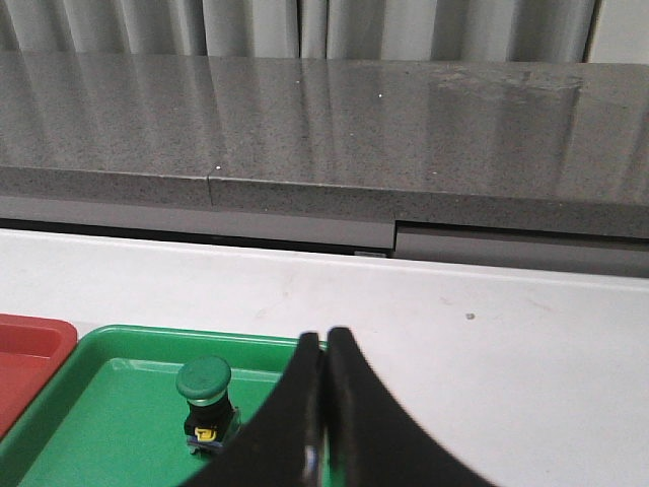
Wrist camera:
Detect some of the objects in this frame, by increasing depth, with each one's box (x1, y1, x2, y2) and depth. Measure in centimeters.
1. green tray: [0, 326, 297, 487]; 42.7 cm
2. red tray: [0, 314, 77, 438]; 48.1 cm
3. gray stone countertop: [0, 53, 649, 238]; 65.1 cm

